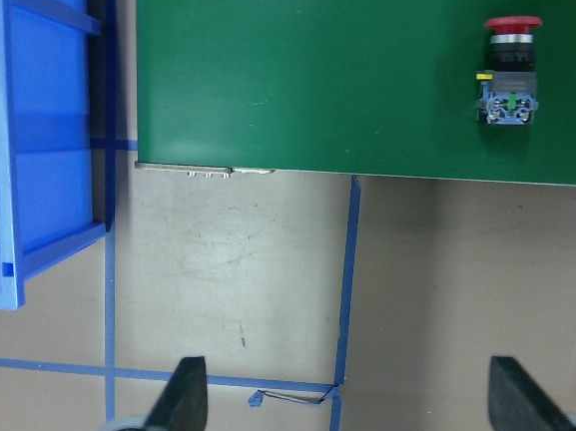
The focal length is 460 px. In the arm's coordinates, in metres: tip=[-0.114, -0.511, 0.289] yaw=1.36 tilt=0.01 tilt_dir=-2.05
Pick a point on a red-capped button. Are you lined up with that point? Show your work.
Red-capped button: pixel (505, 25)
Going straight down, the gripper lands at: (334, 224)
Offset right in the picture ≈ 0.130 m
Offset up in the picture ≈ 0.164 m
Picture right, in the arm's axes = (cos(yaw), sin(yaw)) = (cos(1.36), sin(1.36)) = (0.209, 0.978)
Picture up, in the arm's axes = (-sin(yaw), cos(yaw)) = (-0.978, 0.209)
Move = offset right × picture right + offset up × picture up = 0.130 × (0.209, 0.978) + 0.164 × (-0.978, 0.209) = (-0.133, 0.161) m
Goal = tip + move = (-0.114, -0.511) + (-0.133, 0.161) = (-0.247, -0.350) m
Length of the move = √((-0.133)² + 0.161²) = 0.209 m
Lined up (within 0.02 m)? 0.209 ≥ 0.02, so no
